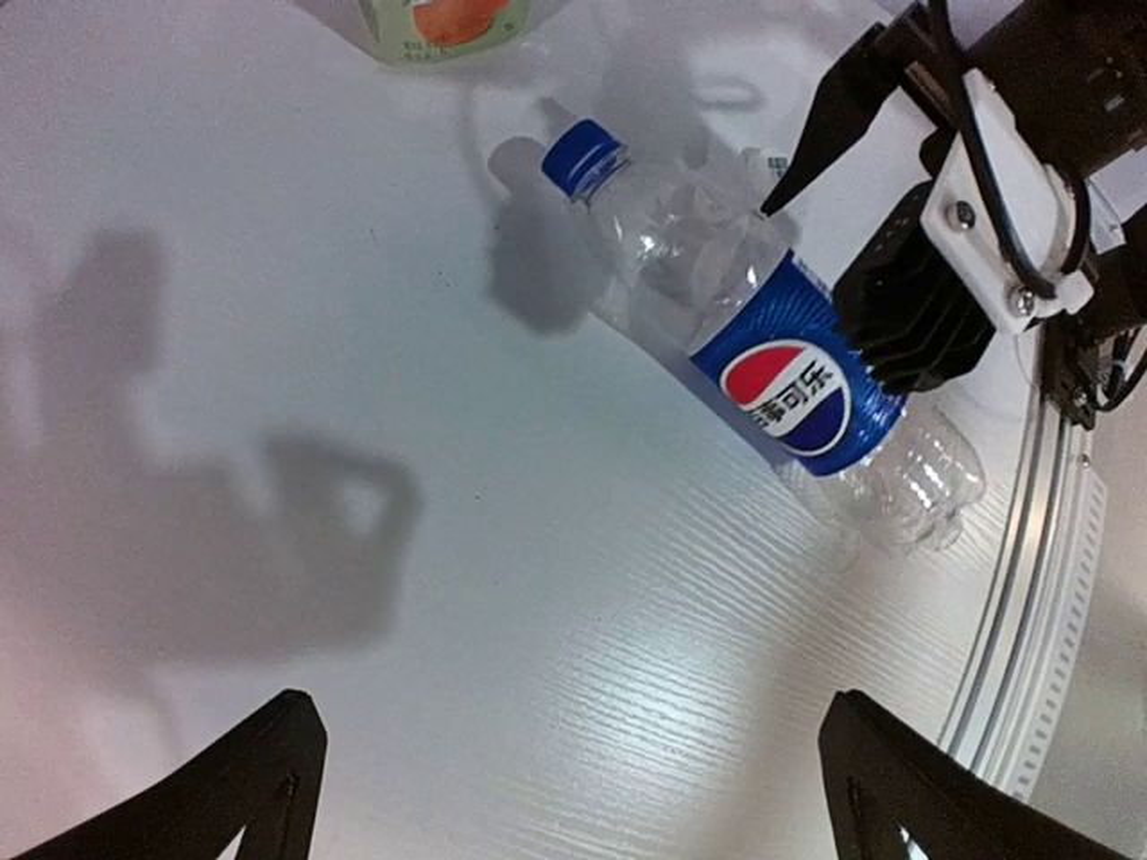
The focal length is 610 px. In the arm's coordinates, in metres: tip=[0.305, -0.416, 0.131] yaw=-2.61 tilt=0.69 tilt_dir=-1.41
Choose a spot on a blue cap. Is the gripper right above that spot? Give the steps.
Blue cap: pixel (586, 144)
Spot straight below the gripper: (468, 628)
Offset right in the image ≈ 0.031 m
Offset up in the image ≈ 0.180 m
Image right, in the arm's axes = (cos(yaw), sin(yaw)) = (cos(-2.61), sin(-2.61)) = (-0.862, -0.507)
Image up, in the arm's axes = (-sin(yaw), cos(yaw)) = (0.507, -0.862)
Move = offset right × image right + offset up × image up = 0.031 × (-0.862, -0.507) + 0.180 × (0.507, -0.862) = (0.065, -0.171) m
Target = tip + move = (0.305, -0.416) + (0.065, -0.171) = (0.370, -0.587) m
Length of the move = √(0.065² + (-0.171)²) = 0.183 m
Lined up (within 0.02 m)? 0.183 ≥ 0.02, so no
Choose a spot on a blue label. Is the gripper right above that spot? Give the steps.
Blue label: pixel (782, 362)
Spot straight below the gripper: (468, 628)
Offset right in the image ≈ 0.102 m
Offset up in the image ≈ 0.096 m
Image right, in the arm's axes = (cos(yaw), sin(yaw)) = (cos(-2.61), sin(-2.61)) = (-0.862, -0.507)
Image up, in the arm's axes = (-sin(yaw), cos(yaw)) = (0.507, -0.862)
Move = offset right × image right + offset up × image up = 0.102 × (-0.862, -0.507) + 0.096 × (0.507, -0.862) = (-0.039, -0.134) m
Target = tip + move = (0.305, -0.416) + (-0.039, -0.134) = (0.266, -0.550) m
Length of the move = √((-0.039)² + (-0.134)²) = 0.140 m
Lined up (within 0.02 m)? 0.140 ≥ 0.02, so no
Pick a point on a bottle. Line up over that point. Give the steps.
Bottle: pixel (714, 285)
Spot straight below the gripper: (468, 628)
Offset right in the image ≈ 0.078 m
Offset up in the image ≈ 0.125 m
Image right, in the arm's axes = (cos(yaw), sin(yaw)) = (cos(-2.61), sin(-2.61)) = (-0.862, -0.507)
Image up, in the arm's axes = (-sin(yaw), cos(yaw)) = (0.507, -0.862)
Move = offset right × image right + offset up × image up = 0.078 × (-0.862, -0.507) + 0.125 × (0.507, -0.862) = (-0.004, -0.147) m
Target = tip + move = (0.305, -0.416) + (-0.004, -0.147) = (0.301, -0.563) m
Length of the move = √((-0.004)² + (-0.147)²) = 0.147 m
Lined up before moving (within 0.02 m)? 0.147 ≥ 0.02, so no
